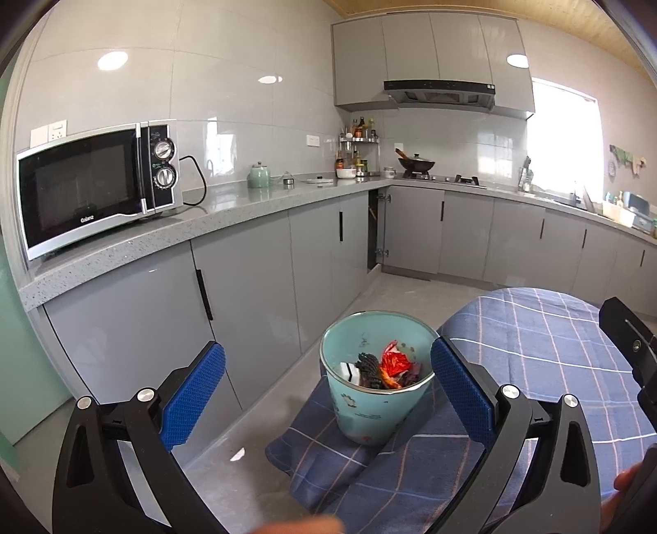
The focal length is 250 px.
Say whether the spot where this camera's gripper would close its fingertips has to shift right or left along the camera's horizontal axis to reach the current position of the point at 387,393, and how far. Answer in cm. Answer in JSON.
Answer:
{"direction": "right", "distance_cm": 8.8}

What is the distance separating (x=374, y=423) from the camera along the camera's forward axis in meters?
0.38

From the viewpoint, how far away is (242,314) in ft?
2.48

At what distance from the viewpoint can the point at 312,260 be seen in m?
1.07

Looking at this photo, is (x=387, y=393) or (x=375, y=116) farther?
(x=375, y=116)

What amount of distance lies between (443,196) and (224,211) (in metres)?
1.58

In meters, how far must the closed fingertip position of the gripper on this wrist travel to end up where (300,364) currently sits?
1.08

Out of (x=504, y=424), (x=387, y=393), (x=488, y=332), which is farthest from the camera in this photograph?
(x=488, y=332)

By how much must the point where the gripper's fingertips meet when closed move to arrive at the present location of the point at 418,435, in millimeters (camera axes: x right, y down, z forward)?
(130, 194, 150)

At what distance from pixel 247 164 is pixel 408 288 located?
1.42 meters

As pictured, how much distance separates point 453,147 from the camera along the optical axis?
1.91 meters

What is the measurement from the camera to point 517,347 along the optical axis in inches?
13.66

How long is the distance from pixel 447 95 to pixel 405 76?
1.251 ft

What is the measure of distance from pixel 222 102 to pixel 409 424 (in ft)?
4.97

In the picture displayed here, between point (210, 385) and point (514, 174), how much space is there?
2.56m

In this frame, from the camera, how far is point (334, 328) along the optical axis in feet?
1.57

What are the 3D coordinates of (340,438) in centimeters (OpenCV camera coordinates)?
(3.2, 36.0, 45.9)

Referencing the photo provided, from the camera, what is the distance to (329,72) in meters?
1.80

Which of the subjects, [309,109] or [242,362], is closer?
[242,362]

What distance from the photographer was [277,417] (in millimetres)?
846

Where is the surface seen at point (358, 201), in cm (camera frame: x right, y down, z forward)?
(18.5, -38.3, 137.5)

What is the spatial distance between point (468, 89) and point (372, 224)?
4.588 feet

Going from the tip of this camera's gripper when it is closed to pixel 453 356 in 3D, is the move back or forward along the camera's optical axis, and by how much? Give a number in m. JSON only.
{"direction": "back", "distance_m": 0.043}

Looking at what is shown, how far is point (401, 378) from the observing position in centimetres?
46.2

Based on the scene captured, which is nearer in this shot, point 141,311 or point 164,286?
point 141,311

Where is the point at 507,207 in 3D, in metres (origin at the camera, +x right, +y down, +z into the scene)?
(1.300, -0.446, 1.431)

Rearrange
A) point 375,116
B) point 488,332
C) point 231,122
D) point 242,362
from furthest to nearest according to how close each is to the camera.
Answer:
1. point 375,116
2. point 231,122
3. point 242,362
4. point 488,332
